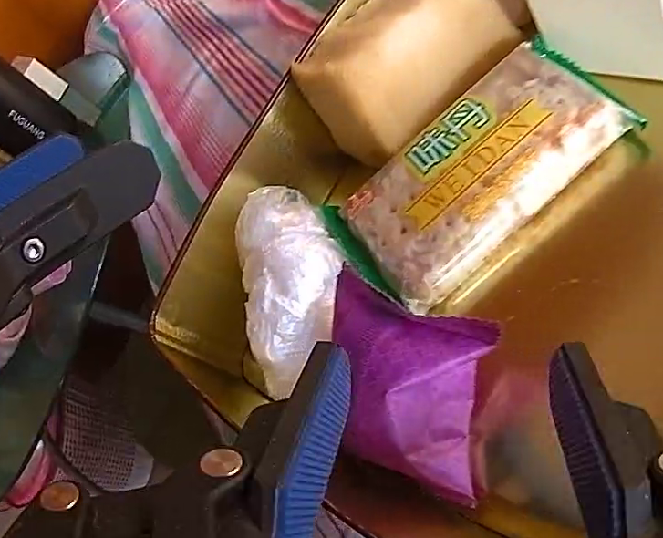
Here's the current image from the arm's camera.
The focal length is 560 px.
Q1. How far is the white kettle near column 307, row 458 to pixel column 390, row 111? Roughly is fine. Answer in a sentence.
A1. I can't find the white kettle in this picture.

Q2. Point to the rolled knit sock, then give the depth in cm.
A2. This photo doesn't show any rolled knit sock.

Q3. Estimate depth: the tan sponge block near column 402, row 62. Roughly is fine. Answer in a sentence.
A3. The z-distance from the camera to the tan sponge block near column 402, row 62 is 19 centimetres.

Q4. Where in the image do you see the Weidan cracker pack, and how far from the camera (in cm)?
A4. column 489, row 181, 17 centimetres

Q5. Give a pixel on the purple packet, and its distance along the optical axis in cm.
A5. column 420, row 391, 15 centimetres

